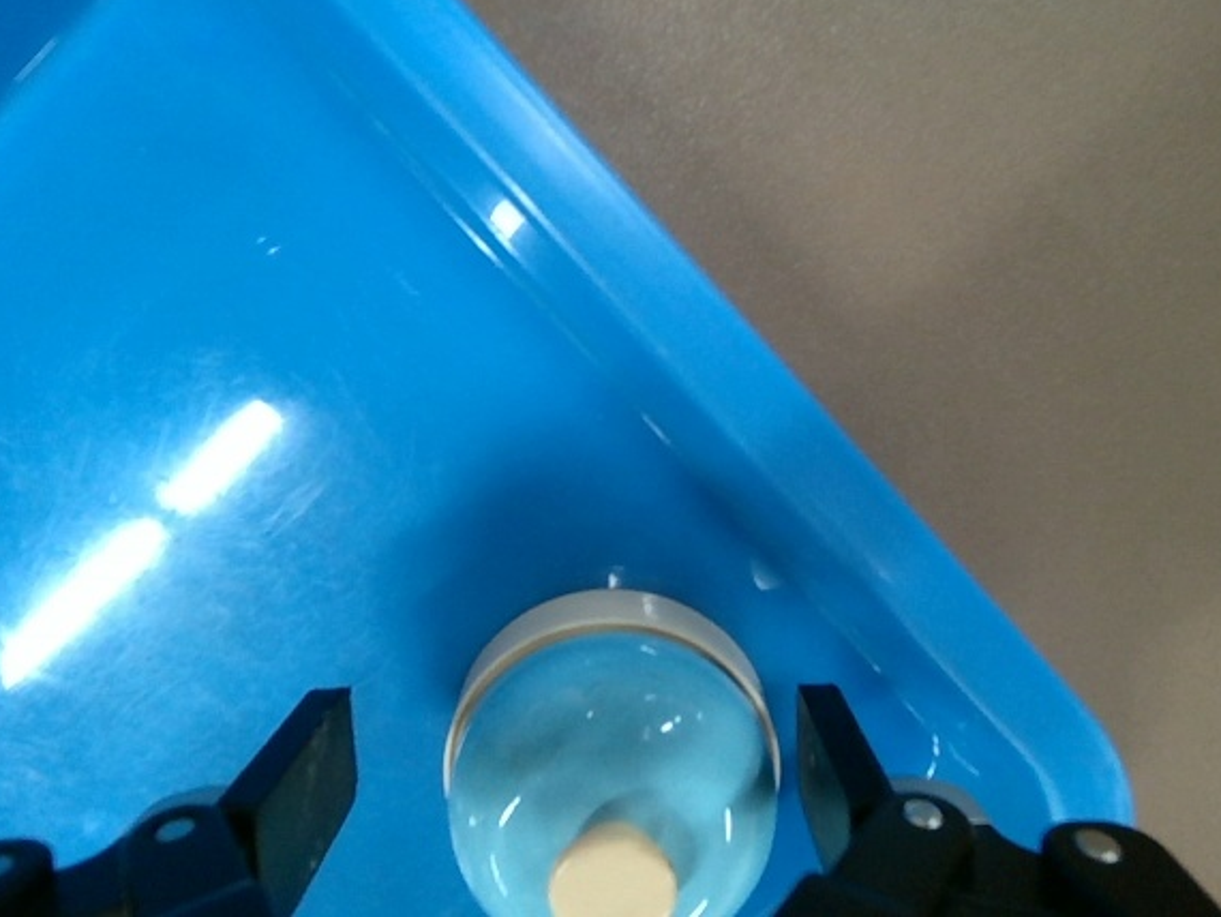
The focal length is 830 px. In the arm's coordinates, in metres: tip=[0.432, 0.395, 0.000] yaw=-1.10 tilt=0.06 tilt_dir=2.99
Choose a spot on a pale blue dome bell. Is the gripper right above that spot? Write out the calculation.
Pale blue dome bell: at (607, 746)
Where the gripper would land: (573, 707)
Offset right in the picture ≈ 0.009 m
Offset up in the picture ≈ 0.008 m (measured parallel to the ground, though from here the point appears below the landing spot)
Picture right, in the arm's axes = (cos(yaw), sin(yaw)) = (cos(-1.10), sin(-1.10)) = (0.454, -0.891)
Picture up, in the arm's axes = (-sin(yaw), cos(yaw)) = (0.891, 0.454)
Move = offset right × picture right + offset up × picture up = 0.009 × (0.454, -0.891) + 0.008 × (0.891, 0.454) = (0.011, -0.004) m
New position = tip + move = (0.432, 0.395) + (0.011, -0.004) = (0.443, 0.391) m
Distance to move = √(0.011² + (-0.004)²) = 0.012 m
Lined up (within 0.02 m)? 0.012 < 0.02, so yes
